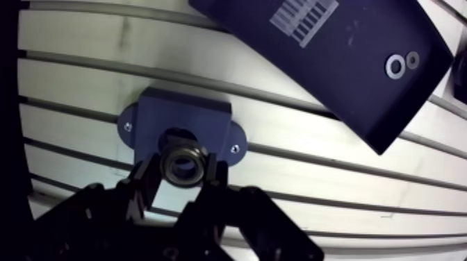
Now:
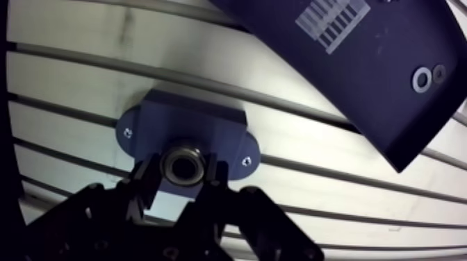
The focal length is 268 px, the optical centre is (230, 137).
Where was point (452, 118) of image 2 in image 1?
[431, 103]
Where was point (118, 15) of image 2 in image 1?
[117, 24]
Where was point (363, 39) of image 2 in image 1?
[335, 32]
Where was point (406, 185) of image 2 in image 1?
[395, 171]
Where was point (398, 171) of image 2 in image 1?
[379, 155]
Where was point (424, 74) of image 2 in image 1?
[398, 61]
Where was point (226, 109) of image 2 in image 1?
[214, 102]
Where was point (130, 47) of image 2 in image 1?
[128, 51]
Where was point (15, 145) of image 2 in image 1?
[25, 144]
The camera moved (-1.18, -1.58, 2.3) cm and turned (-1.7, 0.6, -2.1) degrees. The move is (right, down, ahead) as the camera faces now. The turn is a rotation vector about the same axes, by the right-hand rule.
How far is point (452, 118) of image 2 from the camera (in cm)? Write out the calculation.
Same point in image 1: (431, 103)
Lens distortion: too large to triangulate
Depth: about 21.1 cm
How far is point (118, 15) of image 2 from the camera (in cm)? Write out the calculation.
Same point in image 1: (117, 24)
Lens distortion: too large to triangulate
Depth: about 16.6 cm
